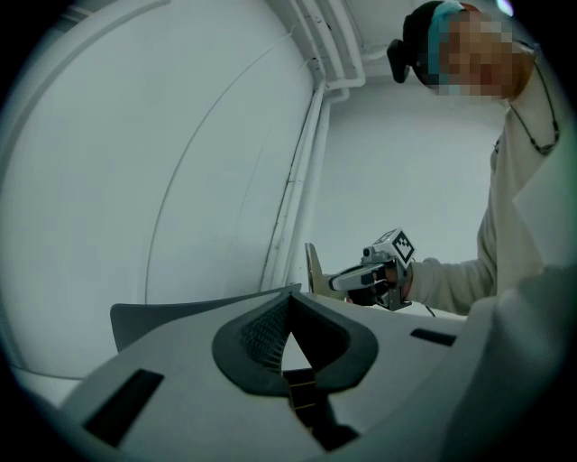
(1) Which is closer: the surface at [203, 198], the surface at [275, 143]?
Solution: The surface at [203, 198]
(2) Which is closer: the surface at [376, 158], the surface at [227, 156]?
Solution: The surface at [227, 156]
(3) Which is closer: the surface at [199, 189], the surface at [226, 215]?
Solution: The surface at [199, 189]
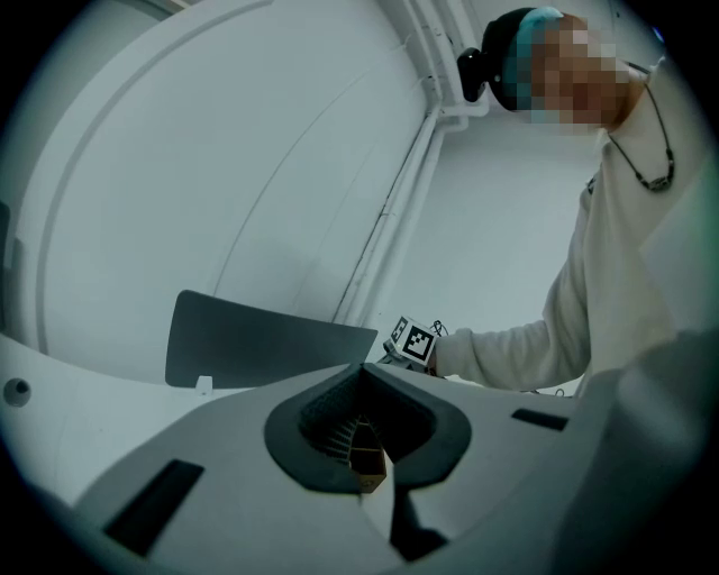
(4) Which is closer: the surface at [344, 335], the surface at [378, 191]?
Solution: The surface at [344, 335]
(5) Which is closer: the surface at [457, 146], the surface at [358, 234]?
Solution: The surface at [358, 234]
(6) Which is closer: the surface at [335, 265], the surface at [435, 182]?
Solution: The surface at [335, 265]
